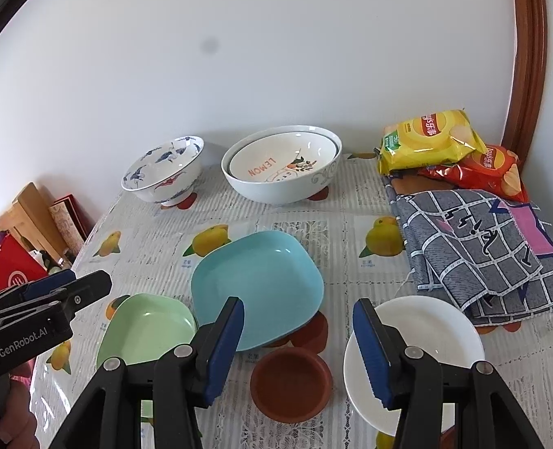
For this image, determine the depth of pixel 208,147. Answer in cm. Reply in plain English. In camera coordinates, pixel 208,147 has a depth of 53.4 centimeters.
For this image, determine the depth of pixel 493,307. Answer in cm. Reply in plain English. In camera coordinates, pixel 493,307 has a depth of 18.5 centimeters.
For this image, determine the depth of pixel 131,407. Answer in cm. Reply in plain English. In camera coordinates, pixel 131,407 has a depth of 5.4 centimeters.
